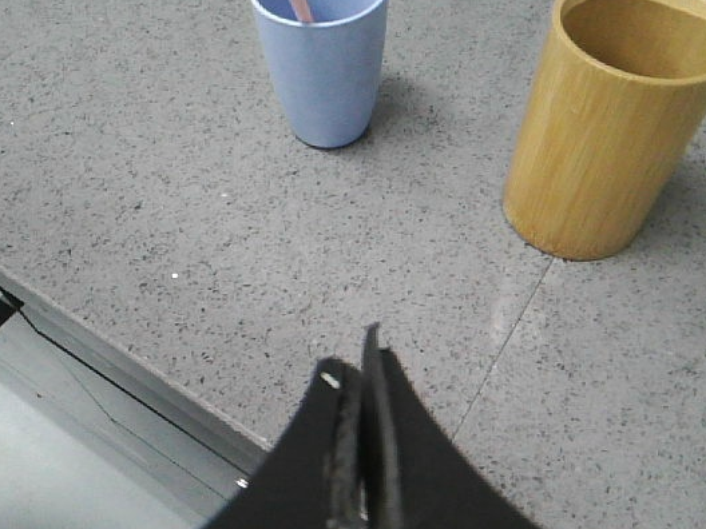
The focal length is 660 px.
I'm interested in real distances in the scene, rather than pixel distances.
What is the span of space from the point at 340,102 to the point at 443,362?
0.535ft

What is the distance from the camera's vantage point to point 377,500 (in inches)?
3.47

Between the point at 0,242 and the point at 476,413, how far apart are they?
290 millimetres

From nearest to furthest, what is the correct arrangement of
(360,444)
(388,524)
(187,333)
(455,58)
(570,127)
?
(388,524)
(360,444)
(570,127)
(187,333)
(455,58)

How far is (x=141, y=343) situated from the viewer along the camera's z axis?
1.159ft

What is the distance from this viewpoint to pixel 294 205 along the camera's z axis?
1.330 feet

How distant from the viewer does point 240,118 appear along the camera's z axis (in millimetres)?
449

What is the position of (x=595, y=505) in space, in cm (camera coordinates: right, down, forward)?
(10.9, 10.8, 30.5)

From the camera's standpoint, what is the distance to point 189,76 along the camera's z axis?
18.69 inches

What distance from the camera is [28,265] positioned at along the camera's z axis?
38.2cm

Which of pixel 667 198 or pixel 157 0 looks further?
pixel 157 0

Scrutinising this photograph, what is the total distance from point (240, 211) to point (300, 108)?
73 millimetres

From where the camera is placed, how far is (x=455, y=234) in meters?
0.39

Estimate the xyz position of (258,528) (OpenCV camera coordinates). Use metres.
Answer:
(-0.009, 0.026, 0.068)

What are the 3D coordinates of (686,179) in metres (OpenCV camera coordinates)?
(0.207, -0.053, 0.412)

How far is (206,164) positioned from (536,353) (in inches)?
9.22

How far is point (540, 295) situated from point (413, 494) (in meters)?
0.31

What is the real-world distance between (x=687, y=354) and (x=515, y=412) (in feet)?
0.32

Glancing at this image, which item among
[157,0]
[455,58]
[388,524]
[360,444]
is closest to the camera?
[388,524]

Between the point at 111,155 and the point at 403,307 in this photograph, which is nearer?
the point at 403,307

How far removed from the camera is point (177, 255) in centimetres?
38.5

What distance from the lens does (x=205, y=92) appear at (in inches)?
18.31

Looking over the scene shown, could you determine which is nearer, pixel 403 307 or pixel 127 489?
pixel 403 307
